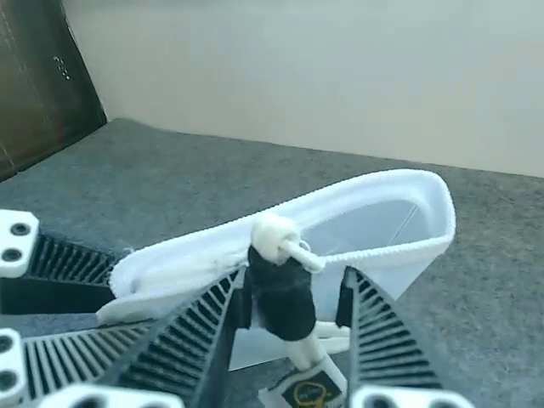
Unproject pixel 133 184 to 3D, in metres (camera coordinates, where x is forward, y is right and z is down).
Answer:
(0.575, -0.222, -0.031)

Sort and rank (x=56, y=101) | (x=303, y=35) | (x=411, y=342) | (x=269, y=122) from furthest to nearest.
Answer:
(x=56, y=101) > (x=269, y=122) > (x=303, y=35) > (x=411, y=342)

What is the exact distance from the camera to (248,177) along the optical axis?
1.820ft

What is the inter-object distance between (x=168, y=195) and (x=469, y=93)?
0.409 m

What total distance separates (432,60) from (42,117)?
2.345 ft

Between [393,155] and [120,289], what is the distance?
1.584ft

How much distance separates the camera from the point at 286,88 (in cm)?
57.0

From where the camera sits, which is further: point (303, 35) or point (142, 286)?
point (303, 35)

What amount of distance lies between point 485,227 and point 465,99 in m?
0.164

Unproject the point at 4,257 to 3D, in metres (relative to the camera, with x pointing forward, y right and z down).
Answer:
(0.125, -0.090, 0.018)

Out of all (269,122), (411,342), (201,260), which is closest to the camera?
(411,342)

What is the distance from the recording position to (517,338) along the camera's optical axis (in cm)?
30.0

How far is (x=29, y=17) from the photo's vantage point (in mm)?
671

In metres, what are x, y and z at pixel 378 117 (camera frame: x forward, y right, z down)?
(0.530, 0.135, -0.120)

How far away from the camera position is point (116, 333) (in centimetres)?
12.8

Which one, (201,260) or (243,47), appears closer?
(201,260)

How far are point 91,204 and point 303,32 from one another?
0.375 meters

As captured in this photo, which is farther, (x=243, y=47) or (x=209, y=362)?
(x=243, y=47)

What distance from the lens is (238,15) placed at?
0.534 meters

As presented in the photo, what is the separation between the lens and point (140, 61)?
0.668 metres

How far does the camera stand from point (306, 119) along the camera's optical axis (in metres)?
0.586

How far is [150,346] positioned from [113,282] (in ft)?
0.193

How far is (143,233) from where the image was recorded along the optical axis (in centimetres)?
47.1
